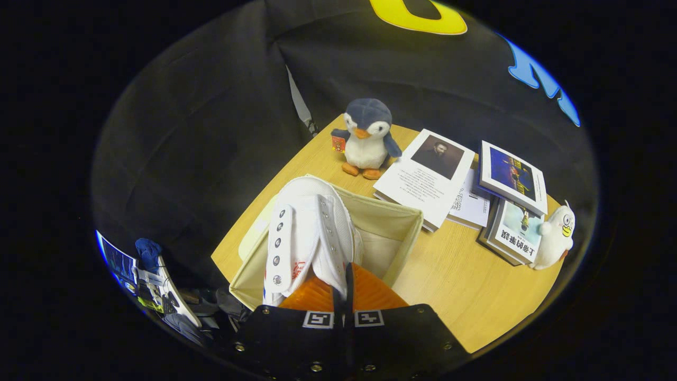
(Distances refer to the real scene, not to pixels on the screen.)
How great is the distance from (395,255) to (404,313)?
28.3 centimetres

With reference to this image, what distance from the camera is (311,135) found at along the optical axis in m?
1.057

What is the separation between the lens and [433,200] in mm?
323

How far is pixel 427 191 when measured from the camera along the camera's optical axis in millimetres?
338

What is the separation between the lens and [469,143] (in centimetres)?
50.0

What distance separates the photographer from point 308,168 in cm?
52.6

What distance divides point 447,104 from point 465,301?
661mm

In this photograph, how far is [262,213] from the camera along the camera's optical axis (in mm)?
444

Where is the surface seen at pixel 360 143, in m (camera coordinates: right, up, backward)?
(0.037, 0.141, -0.376)

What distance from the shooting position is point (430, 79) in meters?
0.385

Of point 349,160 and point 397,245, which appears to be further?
point 349,160

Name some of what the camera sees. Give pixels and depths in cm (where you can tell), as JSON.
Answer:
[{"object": "plush penguin", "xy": [366, 139], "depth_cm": 35.8}, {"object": "cream fabric box", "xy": [394, 225], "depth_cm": 27.4}, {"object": "small white plush toy", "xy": [554, 238]}, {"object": "light wooden table", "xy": [465, 286], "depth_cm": 26.5}]

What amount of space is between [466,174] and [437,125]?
1.052 feet

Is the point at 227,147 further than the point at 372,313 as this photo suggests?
Yes

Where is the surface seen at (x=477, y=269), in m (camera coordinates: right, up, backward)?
(0.304, -0.190, -0.276)

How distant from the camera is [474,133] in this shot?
0.453 meters

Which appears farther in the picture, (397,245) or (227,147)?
(227,147)

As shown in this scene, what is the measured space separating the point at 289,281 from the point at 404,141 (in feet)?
1.834
